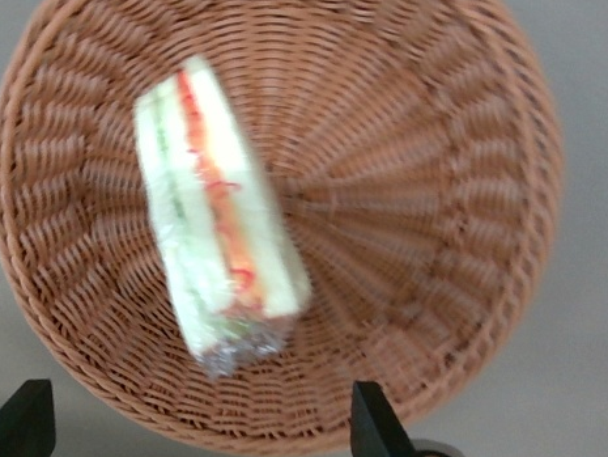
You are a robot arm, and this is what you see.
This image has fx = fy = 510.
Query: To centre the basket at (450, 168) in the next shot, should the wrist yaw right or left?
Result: Right.
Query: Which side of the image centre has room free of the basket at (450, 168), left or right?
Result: Left.
